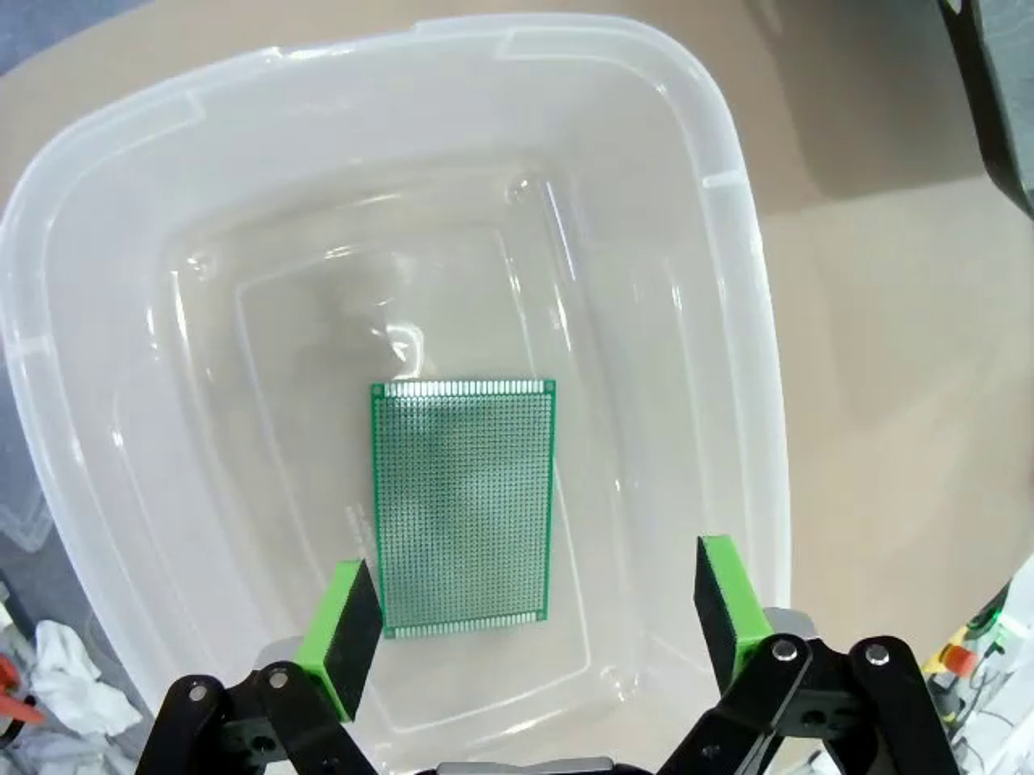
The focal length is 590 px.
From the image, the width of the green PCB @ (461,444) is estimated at 8.1 centimeters.
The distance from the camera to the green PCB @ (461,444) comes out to 25.4 centimeters.
